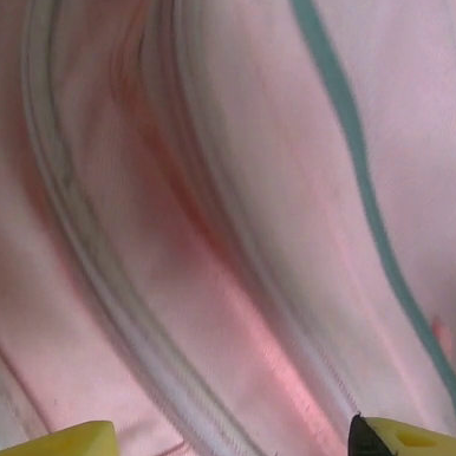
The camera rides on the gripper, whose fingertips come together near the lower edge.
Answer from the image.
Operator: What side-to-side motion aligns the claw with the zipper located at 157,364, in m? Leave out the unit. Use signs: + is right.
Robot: -0.023
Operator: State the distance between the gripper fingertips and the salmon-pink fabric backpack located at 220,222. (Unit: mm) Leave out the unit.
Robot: 63
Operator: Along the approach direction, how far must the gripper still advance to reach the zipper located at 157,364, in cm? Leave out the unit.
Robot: 4.3
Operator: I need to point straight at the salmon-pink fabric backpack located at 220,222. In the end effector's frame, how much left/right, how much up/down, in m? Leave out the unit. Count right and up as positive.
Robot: -0.004, 0.026
